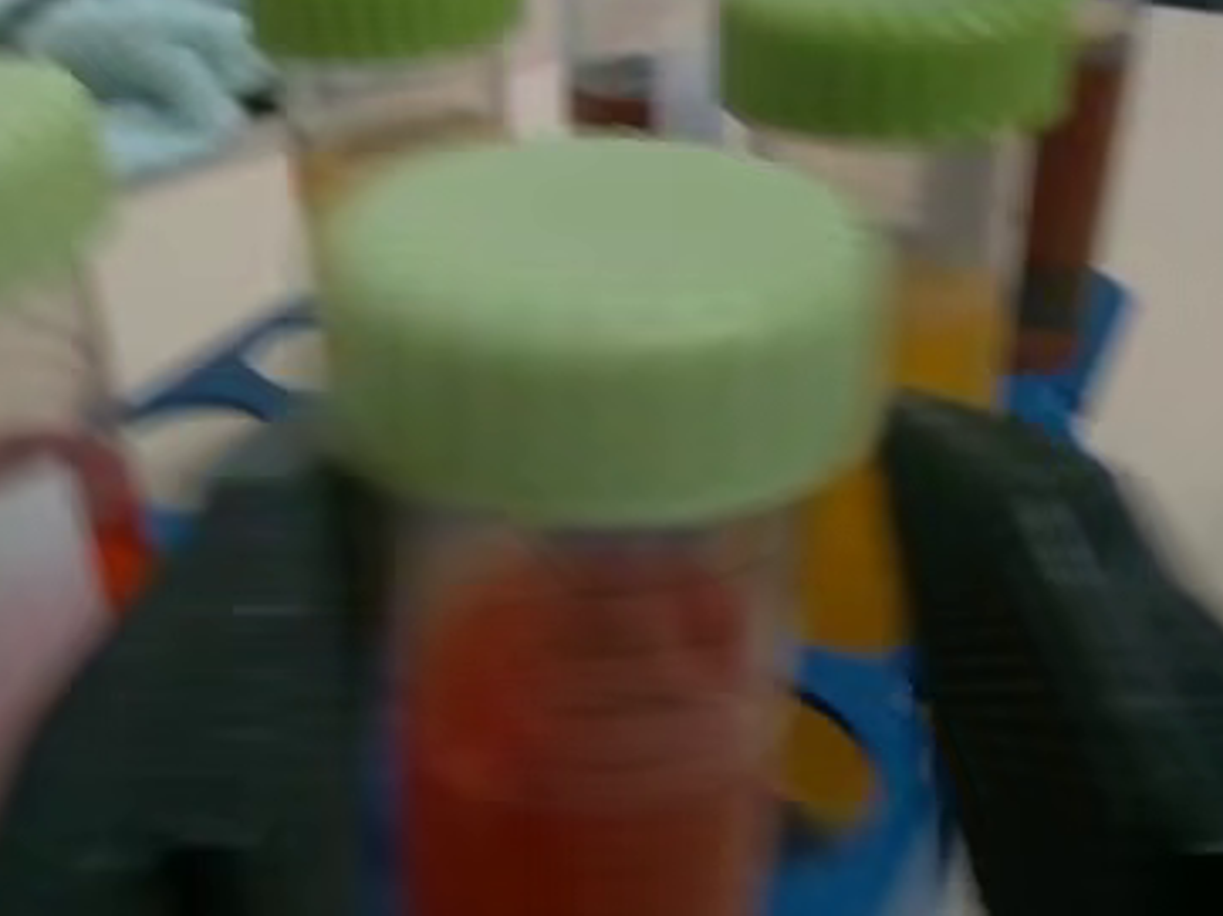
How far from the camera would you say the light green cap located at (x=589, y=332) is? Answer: 7.7 cm
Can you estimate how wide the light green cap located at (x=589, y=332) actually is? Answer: 3.6 cm
